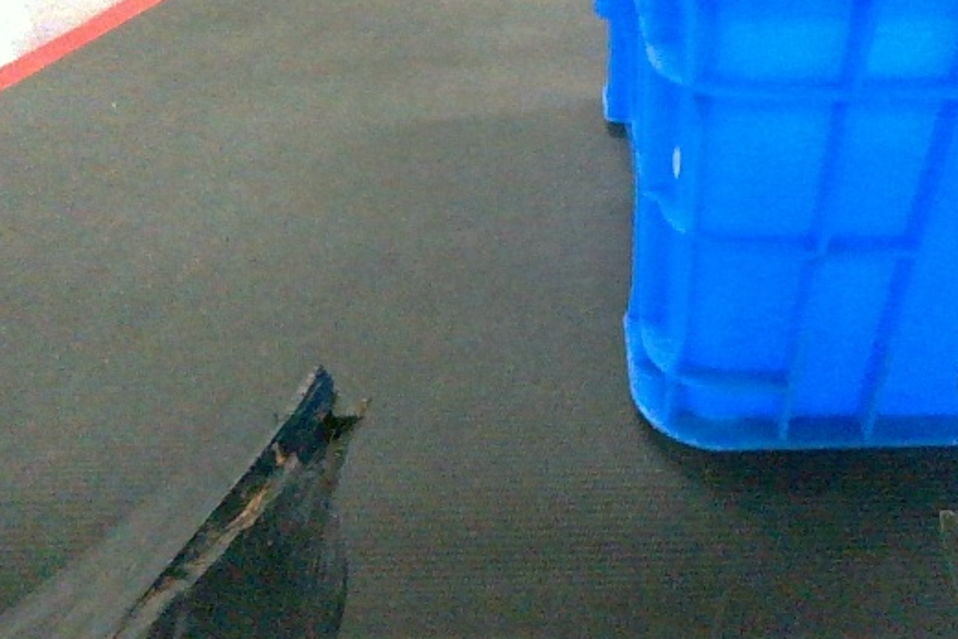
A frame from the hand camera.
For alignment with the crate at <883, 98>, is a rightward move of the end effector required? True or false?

True

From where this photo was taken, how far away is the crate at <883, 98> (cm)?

The depth of the crate at <883, 98> is 18.8 centimetres.

